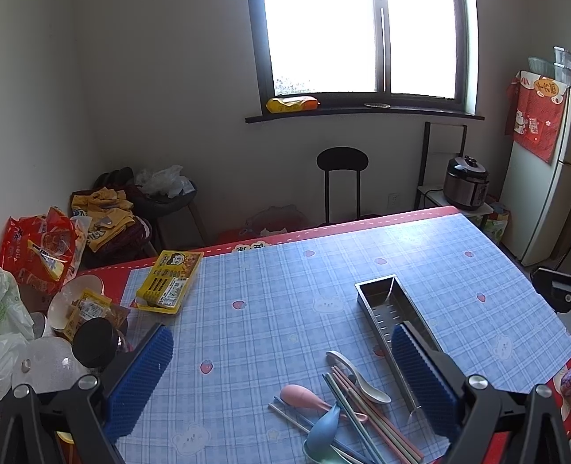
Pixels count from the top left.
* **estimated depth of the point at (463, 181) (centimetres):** 126.7
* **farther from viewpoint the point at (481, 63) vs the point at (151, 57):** point at (481, 63)
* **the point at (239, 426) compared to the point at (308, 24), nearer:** point at (239, 426)
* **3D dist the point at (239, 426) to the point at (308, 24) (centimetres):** 158.8
